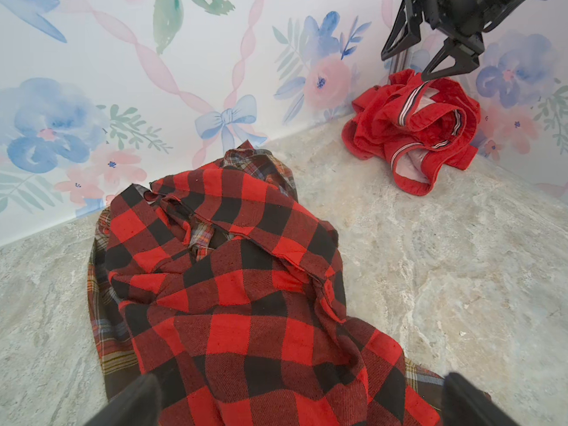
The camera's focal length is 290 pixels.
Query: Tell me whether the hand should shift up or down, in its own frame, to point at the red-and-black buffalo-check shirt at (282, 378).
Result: For pointing at the red-and-black buffalo-check shirt at (282, 378), the required vertical shift in gripper coordinates is down.
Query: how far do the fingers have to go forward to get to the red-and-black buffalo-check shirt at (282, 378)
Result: Along the tool axis, the red-and-black buffalo-check shirt at (282, 378) sits beyond the tool tip by 13.0 cm.
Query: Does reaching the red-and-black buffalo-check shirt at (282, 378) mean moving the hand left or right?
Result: To reach the red-and-black buffalo-check shirt at (282, 378), the hand has to go left.
